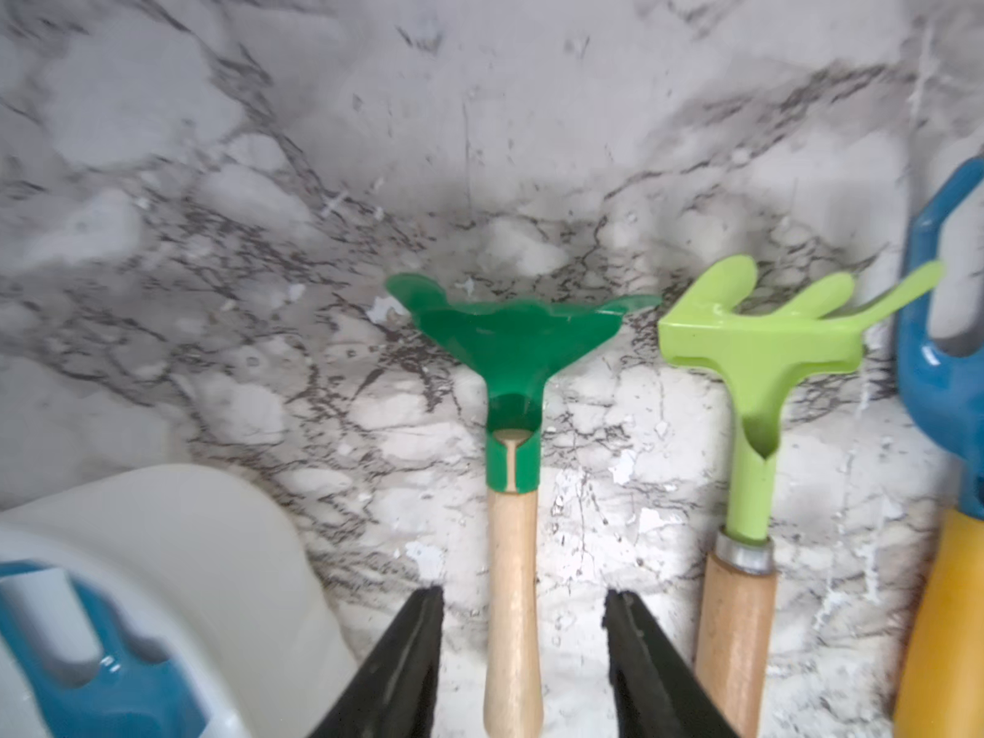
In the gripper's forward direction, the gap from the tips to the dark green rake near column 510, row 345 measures 60 millimeters.
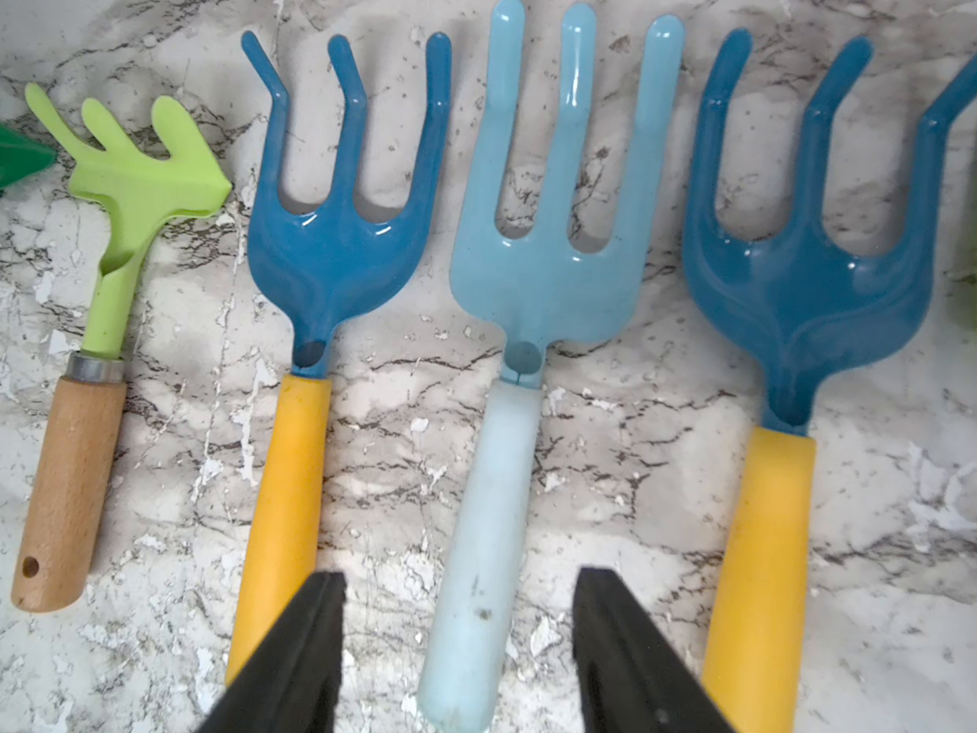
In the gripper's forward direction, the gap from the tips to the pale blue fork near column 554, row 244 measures 105 millimeters.
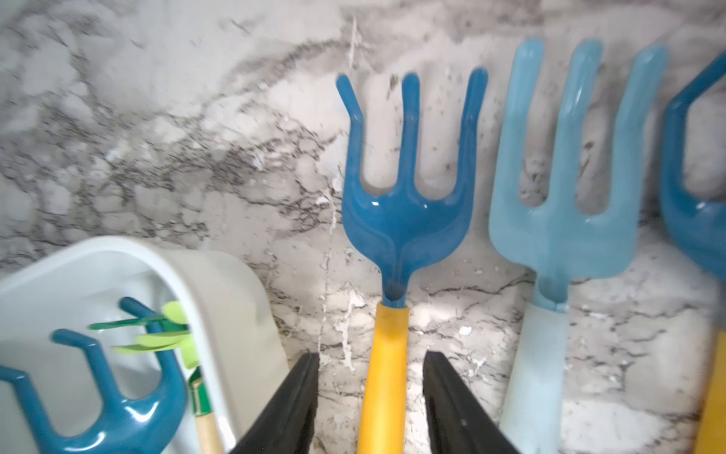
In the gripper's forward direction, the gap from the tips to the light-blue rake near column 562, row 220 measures 50 millimeters.
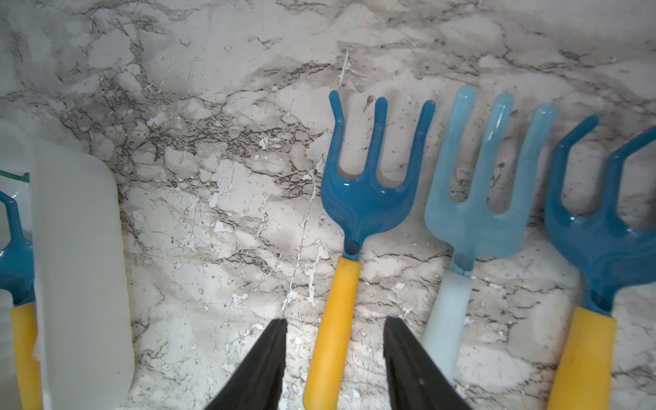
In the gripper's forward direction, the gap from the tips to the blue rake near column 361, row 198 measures 94 millimeters.
